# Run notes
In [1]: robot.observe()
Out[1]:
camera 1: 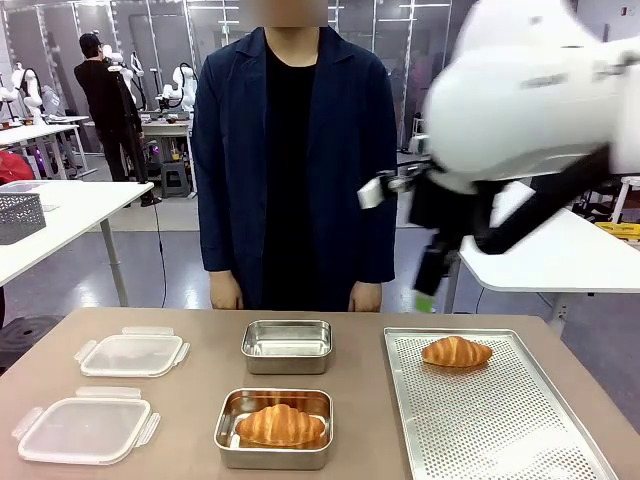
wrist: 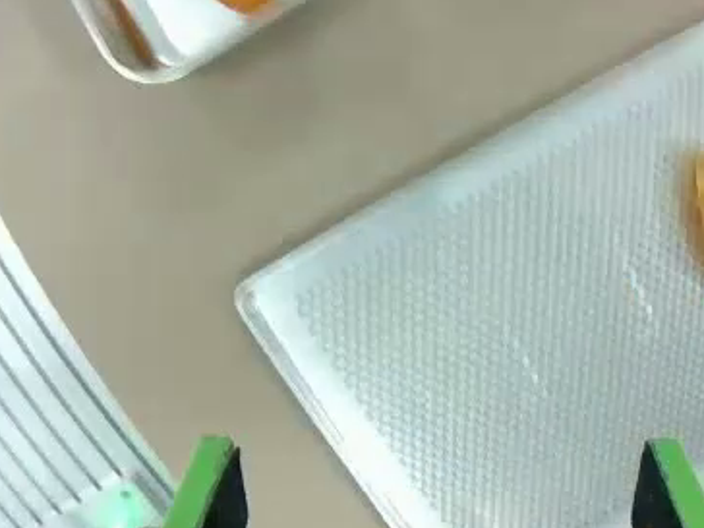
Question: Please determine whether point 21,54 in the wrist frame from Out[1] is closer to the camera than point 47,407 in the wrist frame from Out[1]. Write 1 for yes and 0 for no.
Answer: 1

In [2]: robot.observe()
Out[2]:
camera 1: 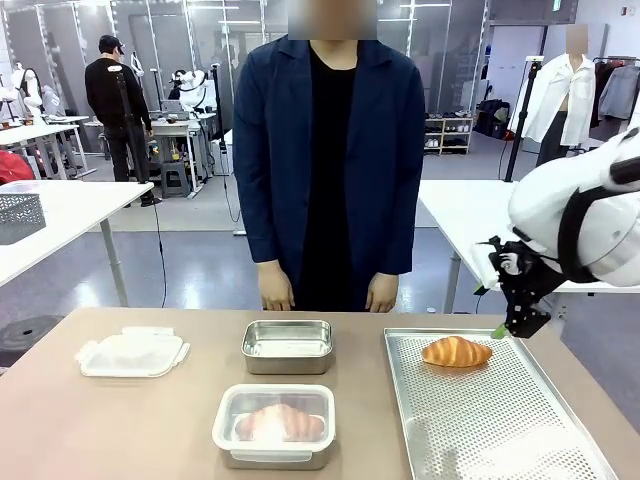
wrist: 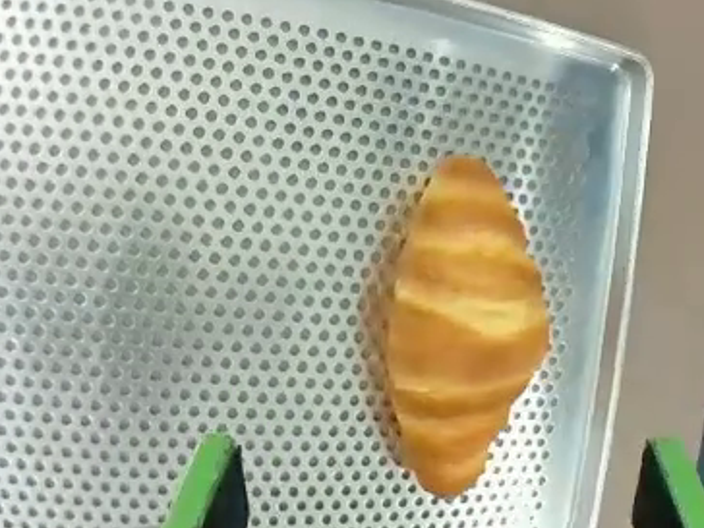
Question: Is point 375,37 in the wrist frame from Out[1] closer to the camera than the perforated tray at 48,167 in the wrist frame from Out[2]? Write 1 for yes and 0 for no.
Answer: 0

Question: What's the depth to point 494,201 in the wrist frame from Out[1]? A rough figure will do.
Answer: 42 centimeters

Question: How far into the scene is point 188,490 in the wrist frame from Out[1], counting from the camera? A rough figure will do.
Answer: 12 centimeters

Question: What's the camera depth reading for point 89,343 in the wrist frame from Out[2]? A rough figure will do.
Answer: 27 centimeters

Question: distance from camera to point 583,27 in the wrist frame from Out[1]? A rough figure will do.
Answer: 39 centimeters

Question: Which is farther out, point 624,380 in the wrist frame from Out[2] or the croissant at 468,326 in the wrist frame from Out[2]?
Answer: point 624,380 in the wrist frame from Out[2]

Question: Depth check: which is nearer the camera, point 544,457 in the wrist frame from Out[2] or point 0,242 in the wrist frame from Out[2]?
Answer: point 0,242 in the wrist frame from Out[2]

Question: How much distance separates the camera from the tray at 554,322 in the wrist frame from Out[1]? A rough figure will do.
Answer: 43 centimeters

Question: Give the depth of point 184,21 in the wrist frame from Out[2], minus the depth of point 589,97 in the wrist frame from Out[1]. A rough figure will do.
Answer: -13 centimeters

